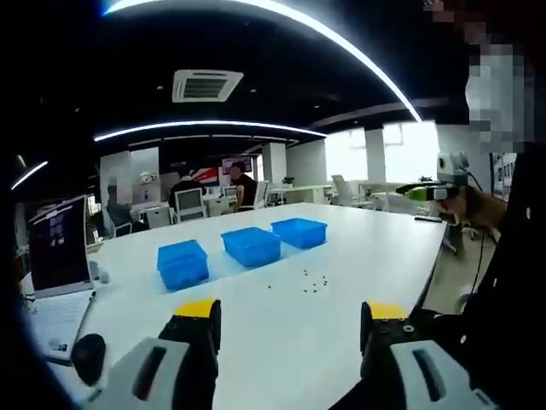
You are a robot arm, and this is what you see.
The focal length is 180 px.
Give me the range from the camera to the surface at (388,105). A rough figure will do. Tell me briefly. Estimated at 2.86 m.
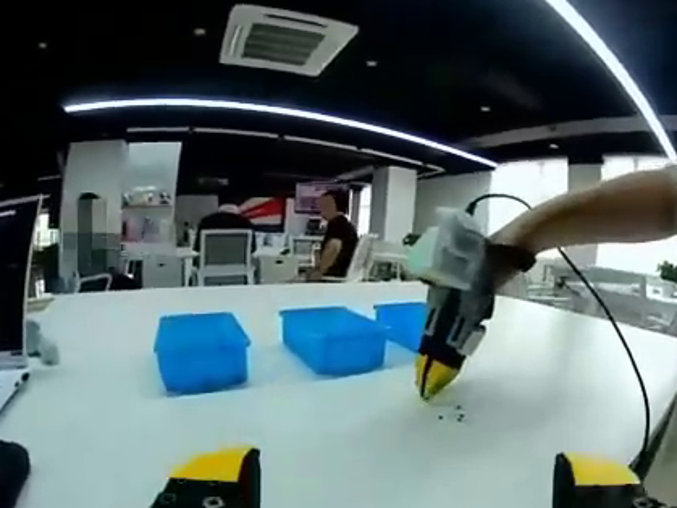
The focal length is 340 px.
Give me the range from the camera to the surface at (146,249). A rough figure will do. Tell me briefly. Estimated at 3.43 m.
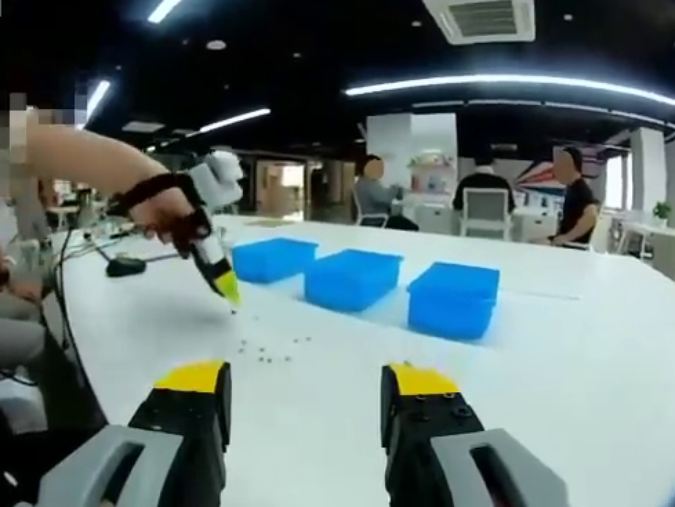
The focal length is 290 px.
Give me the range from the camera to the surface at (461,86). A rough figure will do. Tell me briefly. Estimated at 3.58 m.
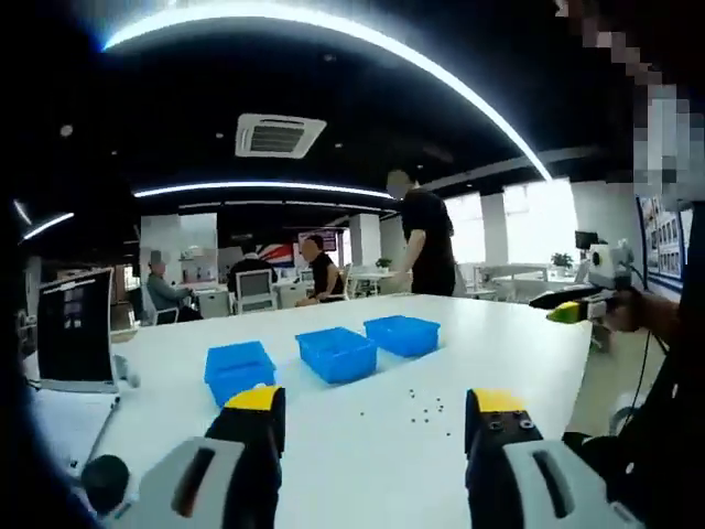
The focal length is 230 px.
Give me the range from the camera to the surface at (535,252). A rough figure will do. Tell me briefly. Estimated at 3.83 m.
